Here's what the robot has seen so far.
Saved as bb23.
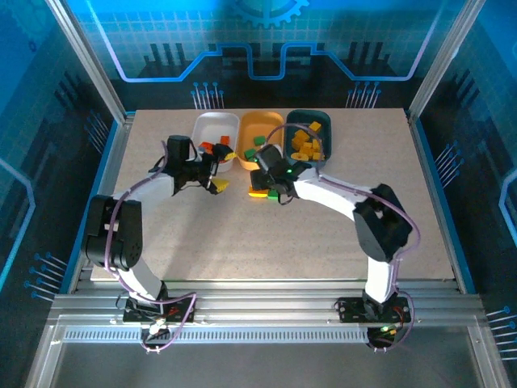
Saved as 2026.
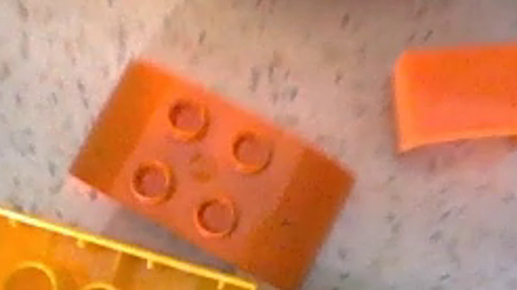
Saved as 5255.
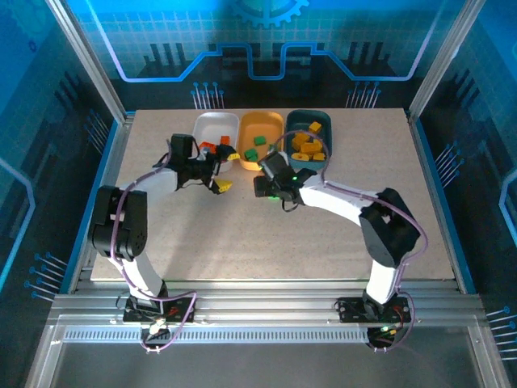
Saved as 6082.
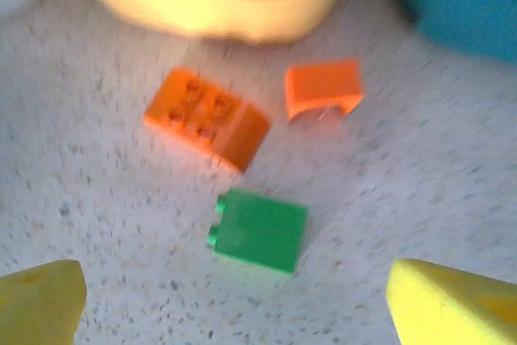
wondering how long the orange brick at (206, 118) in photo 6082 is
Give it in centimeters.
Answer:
5.9 cm
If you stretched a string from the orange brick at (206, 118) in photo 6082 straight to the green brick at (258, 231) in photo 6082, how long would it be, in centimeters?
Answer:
5.9 cm
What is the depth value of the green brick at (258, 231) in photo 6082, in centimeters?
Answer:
16.3 cm
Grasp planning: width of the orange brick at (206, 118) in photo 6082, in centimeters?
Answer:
3.3 cm
